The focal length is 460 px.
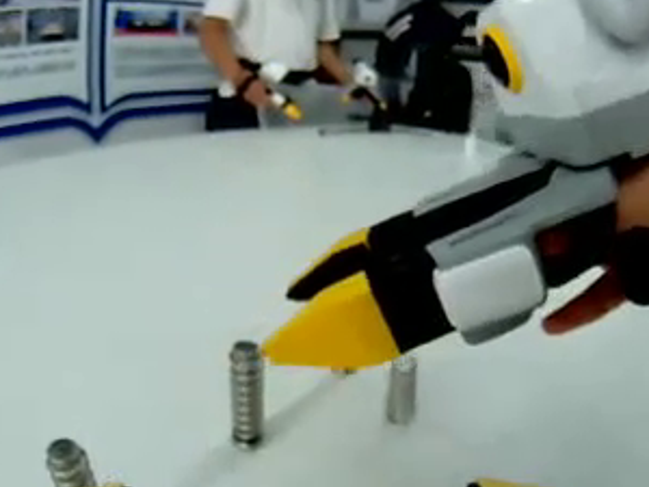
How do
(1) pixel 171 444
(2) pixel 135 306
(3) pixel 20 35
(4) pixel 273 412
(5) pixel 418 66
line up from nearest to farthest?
(1) pixel 171 444
(4) pixel 273 412
(2) pixel 135 306
(3) pixel 20 35
(5) pixel 418 66

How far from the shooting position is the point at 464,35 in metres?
2.161

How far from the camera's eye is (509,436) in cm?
22.6

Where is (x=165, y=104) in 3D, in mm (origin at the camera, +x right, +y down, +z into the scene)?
(-864, -777, 2346)

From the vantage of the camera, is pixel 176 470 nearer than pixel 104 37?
Yes

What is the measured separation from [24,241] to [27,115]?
69.92 inches

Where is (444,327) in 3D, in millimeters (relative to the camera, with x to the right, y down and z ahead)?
(40, 27, 147)

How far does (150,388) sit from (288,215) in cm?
34.9

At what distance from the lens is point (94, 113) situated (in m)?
2.028

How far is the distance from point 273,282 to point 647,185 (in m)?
0.310

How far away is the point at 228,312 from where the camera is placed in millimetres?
335

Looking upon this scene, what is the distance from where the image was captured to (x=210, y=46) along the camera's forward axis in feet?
4.450

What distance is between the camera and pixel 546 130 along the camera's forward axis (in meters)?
0.142

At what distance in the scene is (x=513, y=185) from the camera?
0.573ft

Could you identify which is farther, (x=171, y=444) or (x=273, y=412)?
(x=273, y=412)

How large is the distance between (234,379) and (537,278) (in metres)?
0.136

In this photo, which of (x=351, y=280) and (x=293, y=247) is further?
(x=293, y=247)

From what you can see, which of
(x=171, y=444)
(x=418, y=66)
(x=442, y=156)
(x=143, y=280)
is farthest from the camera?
(x=418, y=66)

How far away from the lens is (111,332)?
11.57 inches

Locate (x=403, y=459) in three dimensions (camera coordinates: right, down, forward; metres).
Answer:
(0.041, 0.107, 0.209)

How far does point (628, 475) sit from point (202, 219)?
49.2 cm

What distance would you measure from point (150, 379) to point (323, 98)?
60.58 inches

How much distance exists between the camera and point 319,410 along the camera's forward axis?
0.793ft
